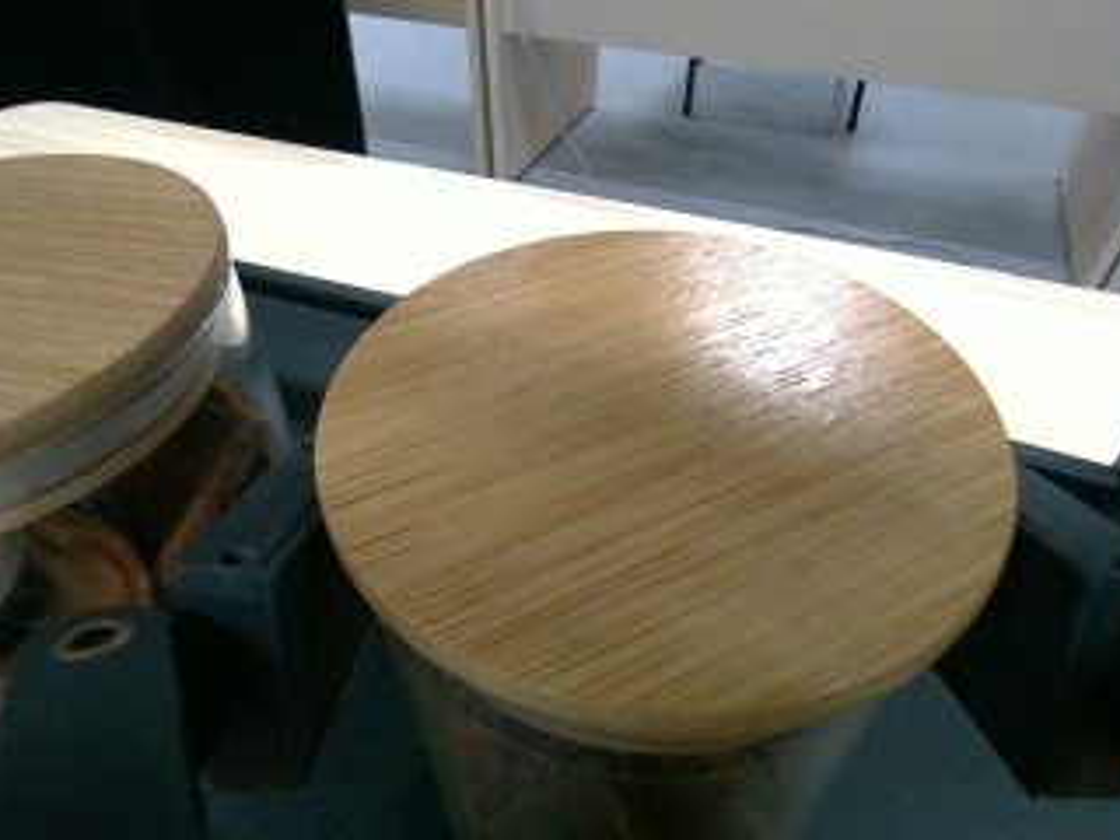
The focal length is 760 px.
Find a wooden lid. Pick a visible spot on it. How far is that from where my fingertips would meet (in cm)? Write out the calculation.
Where the fingertips would meet: pixel (622, 465), depth ≈ 11.2 cm
Wooden lid: pixel (670, 484), depth ≈ 5.9 cm
Forward = object depth - fingertip depth = 5.9 - 11.2 = -5.3 cm
Right of the fingertips ≈ 0.0 cm
Down from the fingertips ≈ -0.2 cm
Total distance = √(forward² + right² + down²) = √((-5.3)² + 0.0² + (-0.2)²) = 5.3 cm
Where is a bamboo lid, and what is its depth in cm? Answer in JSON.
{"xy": [26, 271], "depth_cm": 9.1}
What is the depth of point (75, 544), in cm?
9.1
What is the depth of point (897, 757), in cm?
13.5
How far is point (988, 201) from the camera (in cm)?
168.6
